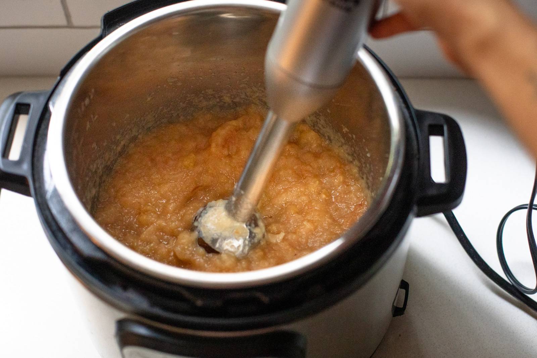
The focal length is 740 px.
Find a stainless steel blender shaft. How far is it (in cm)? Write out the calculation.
Location: (259, 167)
Edge pixels: (236, 219), (281, 118)
Size in pixels = sqrt((281 - 236)**2 + (219 - 118)**2) = 111 px
True size ~ 9.0 cm
Depth = focal length * true size / size in pixels = 740 * 9.0 / 111 = 60.0 cm
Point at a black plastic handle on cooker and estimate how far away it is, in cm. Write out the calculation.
Location: (452, 164)
Edge pixels: (440, 113), (441, 211)
Size in pixels = sqrt((441 - 440)**2 + (211 - 113)**2) = 98 px
True size ~ 7.9 cm
Depth = focal length * true size / size in pixels = 740 * 7.9 / 98 = 59.7 cm
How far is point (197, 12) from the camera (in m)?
0.662
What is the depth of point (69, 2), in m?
0.864
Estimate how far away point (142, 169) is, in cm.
75.1
